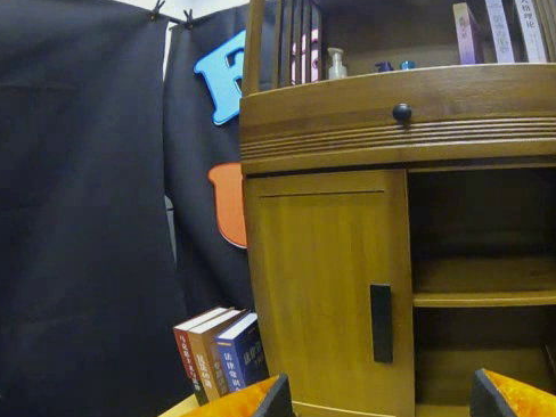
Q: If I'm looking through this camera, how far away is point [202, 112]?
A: About 1218mm from the camera.
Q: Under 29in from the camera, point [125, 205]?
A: no
